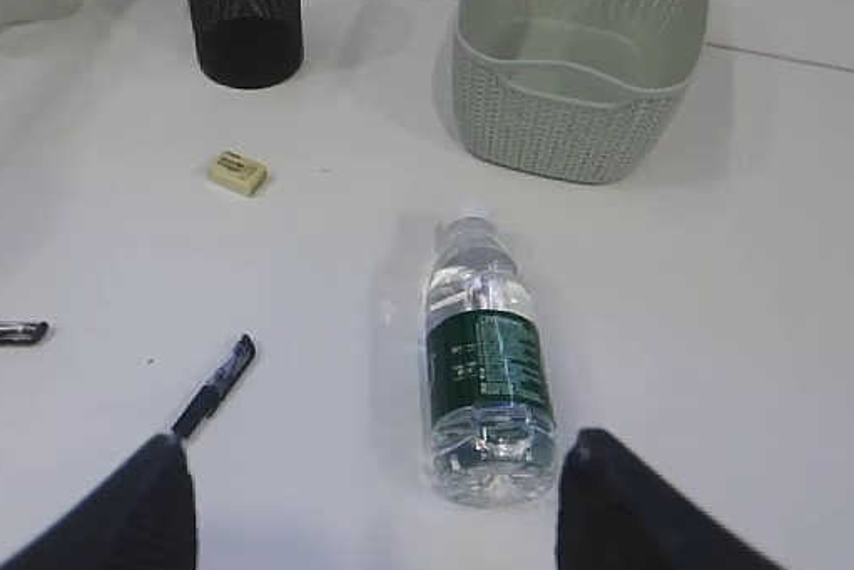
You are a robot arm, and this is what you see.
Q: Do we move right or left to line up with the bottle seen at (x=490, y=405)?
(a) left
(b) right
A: (b) right
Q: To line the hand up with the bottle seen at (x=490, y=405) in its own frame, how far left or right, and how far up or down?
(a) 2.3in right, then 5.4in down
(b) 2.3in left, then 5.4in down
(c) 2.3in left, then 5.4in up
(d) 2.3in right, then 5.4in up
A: (a) 2.3in right, then 5.4in down
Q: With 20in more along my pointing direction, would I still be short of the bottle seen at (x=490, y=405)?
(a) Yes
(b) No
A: (b) No
